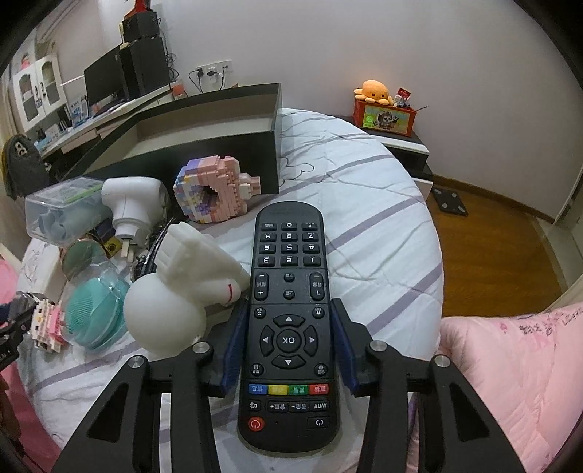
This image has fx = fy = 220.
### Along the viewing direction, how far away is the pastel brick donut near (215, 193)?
~15.5 centimeters.

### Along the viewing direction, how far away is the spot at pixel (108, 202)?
~13.6 centimeters.

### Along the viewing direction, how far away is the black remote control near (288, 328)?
~10.2 centimeters.

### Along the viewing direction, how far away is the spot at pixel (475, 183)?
~127.4 centimeters.

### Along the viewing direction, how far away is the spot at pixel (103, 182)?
~14.0 centimeters.

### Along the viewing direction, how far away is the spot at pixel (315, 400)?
~8.0 centimeters.

